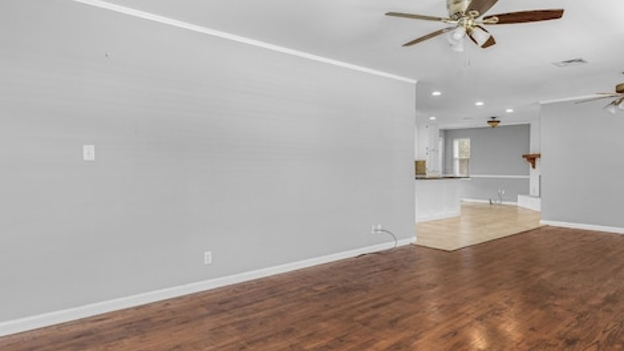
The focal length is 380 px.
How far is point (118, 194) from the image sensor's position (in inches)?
131

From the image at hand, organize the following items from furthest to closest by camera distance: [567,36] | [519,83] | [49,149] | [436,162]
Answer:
[436,162] → [519,83] → [567,36] → [49,149]

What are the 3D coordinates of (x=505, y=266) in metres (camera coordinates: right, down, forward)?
(2.35, 1.10, 4.44)

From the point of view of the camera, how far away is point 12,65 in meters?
2.89

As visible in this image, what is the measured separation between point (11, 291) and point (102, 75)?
1.76 m

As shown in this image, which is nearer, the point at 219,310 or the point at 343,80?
the point at 219,310

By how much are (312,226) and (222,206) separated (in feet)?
3.97

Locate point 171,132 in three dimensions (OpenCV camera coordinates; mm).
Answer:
(-1282, -403, 3581)

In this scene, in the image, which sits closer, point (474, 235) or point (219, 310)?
point (219, 310)

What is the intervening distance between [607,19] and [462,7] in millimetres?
1581

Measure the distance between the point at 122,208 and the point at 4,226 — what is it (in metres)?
0.76

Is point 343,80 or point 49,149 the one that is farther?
point 343,80

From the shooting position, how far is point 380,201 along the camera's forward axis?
5.39m

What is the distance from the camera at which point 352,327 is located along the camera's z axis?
9.46 feet

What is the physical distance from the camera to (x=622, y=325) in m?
2.76

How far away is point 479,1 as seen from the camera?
2.35m

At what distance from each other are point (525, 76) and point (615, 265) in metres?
2.80

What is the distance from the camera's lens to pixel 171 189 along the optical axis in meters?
3.59

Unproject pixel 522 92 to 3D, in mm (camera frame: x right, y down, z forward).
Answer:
(3833, -1509, 6549)

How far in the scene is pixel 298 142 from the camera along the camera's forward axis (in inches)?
176

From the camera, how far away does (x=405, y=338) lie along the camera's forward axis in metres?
2.67

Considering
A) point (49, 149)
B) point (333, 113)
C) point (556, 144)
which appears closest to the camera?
point (49, 149)

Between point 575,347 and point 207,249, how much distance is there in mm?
3133
